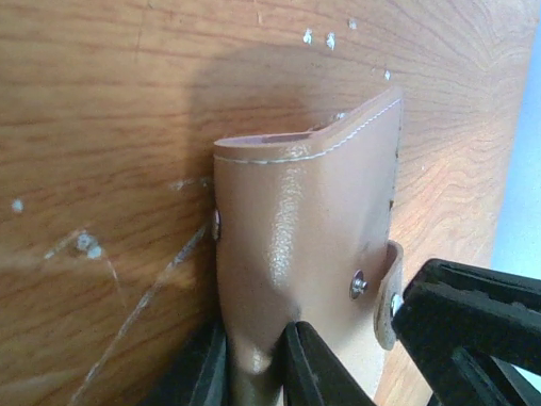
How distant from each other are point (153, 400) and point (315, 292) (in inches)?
1.71

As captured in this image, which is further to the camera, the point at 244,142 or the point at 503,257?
the point at 503,257

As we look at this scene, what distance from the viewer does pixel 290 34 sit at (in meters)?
0.099

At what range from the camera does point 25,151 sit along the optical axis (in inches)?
2.14

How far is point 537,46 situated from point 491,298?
528mm

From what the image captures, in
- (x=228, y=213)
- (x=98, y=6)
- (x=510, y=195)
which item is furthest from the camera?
(x=510, y=195)

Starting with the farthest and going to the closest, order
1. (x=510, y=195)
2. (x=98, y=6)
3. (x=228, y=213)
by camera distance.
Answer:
1. (x=510, y=195)
2. (x=228, y=213)
3. (x=98, y=6)

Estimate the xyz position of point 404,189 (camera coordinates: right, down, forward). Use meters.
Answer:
(0.061, -0.006, 0.195)

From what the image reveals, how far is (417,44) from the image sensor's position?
17.2 cm

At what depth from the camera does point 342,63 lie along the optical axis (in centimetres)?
12.3

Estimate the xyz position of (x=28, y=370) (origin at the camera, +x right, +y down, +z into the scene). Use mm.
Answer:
(-37, 25, 61)

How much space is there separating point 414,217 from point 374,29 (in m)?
0.113

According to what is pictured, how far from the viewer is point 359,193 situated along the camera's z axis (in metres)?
0.102

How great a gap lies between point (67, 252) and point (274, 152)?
0.123 feet

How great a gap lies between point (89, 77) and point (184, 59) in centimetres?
1.9

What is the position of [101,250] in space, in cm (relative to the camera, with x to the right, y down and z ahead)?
(-2.8, 0.8, 6.7)

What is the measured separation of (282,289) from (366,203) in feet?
0.125

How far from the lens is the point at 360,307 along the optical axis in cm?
11.9

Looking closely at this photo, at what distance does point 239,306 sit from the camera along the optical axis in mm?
82

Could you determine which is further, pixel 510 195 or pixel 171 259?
pixel 510 195

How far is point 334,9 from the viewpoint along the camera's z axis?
0.113 meters

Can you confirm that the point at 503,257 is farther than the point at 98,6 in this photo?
Yes

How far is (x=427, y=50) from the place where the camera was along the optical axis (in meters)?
0.183
